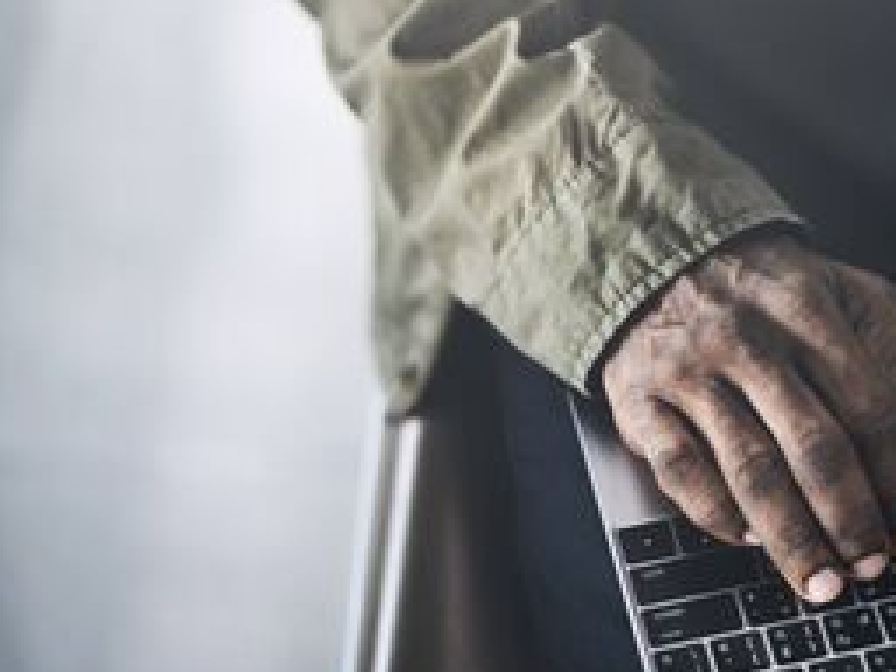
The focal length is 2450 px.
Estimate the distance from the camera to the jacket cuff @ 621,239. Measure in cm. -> ~84.0 centimeters
